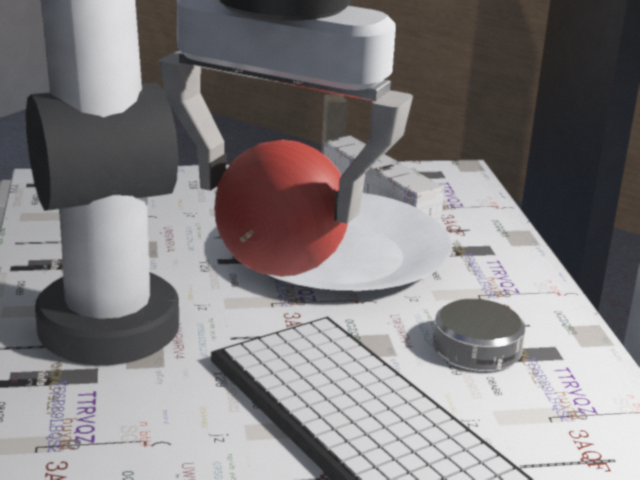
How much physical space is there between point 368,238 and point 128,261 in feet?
1.130

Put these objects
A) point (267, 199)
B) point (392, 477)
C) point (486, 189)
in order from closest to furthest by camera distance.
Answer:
1. point (267, 199)
2. point (392, 477)
3. point (486, 189)

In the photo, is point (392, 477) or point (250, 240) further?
point (392, 477)

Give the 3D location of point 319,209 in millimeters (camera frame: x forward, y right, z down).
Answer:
(572, 0, -16)

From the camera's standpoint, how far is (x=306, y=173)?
573mm

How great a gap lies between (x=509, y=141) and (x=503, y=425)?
9.106 ft

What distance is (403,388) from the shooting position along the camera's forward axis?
0.966 m

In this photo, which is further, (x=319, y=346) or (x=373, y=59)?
(x=319, y=346)

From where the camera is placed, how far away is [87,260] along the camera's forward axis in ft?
3.233

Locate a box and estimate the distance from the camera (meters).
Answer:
[388,177], 1.322 meters

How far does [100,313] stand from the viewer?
3.305ft

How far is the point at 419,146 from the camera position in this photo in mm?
3844

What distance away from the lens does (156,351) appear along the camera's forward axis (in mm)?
1021

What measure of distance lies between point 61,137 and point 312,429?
317 millimetres

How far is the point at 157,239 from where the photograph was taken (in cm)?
123.6

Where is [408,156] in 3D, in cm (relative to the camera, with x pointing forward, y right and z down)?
(388.4, 31.0, -29.3)

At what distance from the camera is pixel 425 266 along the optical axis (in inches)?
46.10

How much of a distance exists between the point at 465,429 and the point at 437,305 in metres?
0.232

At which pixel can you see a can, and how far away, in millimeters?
[478,335], 1013 millimeters
